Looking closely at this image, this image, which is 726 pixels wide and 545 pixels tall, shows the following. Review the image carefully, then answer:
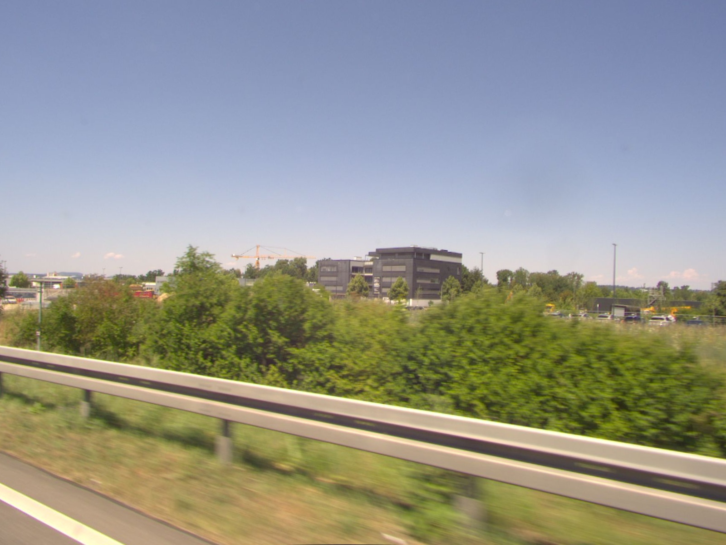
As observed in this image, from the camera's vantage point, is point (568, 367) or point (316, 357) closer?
point (568, 367)

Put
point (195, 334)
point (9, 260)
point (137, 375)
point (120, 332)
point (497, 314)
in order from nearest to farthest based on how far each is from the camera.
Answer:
point (497, 314)
point (195, 334)
point (137, 375)
point (120, 332)
point (9, 260)

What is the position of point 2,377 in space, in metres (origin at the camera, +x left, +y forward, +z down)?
(4.76, 5.64, 1.33)

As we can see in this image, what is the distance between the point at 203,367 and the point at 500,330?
42.6 ft

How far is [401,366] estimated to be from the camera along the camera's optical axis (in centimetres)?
1477

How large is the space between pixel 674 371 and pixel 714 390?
2.97 ft

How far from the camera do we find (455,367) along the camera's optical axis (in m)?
13.5

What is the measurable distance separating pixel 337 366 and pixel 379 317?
3.62 meters

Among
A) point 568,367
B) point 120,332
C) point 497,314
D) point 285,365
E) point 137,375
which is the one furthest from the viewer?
point 120,332

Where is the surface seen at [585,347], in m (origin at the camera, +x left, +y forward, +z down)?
(-5.75, 11.82, 1.86)

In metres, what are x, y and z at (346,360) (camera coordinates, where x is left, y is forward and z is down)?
(0.59, 15.27, 2.90)

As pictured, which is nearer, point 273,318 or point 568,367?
point 568,367

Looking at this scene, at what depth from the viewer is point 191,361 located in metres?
18.7

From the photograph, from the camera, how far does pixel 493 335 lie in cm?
1320

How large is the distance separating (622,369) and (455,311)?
15.3ft

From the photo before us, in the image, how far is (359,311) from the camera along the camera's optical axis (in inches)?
623

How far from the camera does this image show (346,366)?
15724 mm

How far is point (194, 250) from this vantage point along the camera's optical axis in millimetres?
20169

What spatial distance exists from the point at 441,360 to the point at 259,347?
276 inches

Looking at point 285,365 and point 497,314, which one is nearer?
point 497,314

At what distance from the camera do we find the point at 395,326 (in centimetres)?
1540

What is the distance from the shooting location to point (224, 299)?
1991 cm

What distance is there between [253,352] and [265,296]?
243 cm
